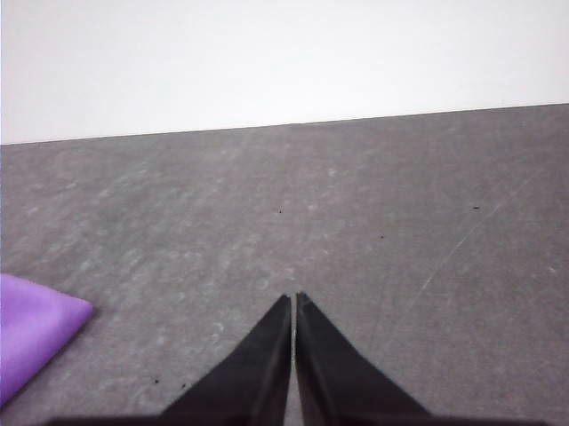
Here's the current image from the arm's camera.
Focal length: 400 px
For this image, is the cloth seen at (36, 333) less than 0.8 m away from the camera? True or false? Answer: true
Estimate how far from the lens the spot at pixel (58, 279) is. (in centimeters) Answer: 45.4
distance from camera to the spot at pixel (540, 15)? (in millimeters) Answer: 590
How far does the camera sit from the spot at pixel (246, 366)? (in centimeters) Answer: 8.2
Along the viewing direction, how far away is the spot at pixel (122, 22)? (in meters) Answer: 0.701
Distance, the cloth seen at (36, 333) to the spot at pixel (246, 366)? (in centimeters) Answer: 34.7
